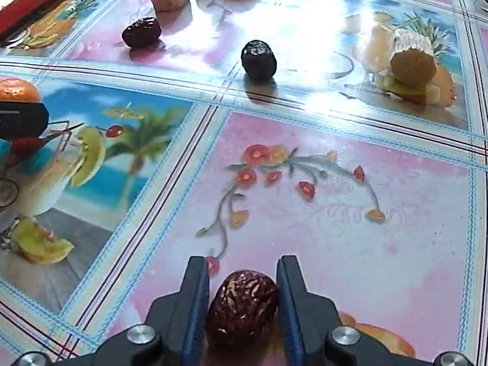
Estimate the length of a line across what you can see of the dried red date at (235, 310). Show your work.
Physical size ≈ 1.9 cm
Opposite edges: (213, 299), (268, 328)
Size in the image = √((268 − 213)² + (328 − 299)²) = 62 px
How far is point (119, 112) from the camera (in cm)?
18.8
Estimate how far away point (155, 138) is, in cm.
17.4
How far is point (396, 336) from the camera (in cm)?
10.9
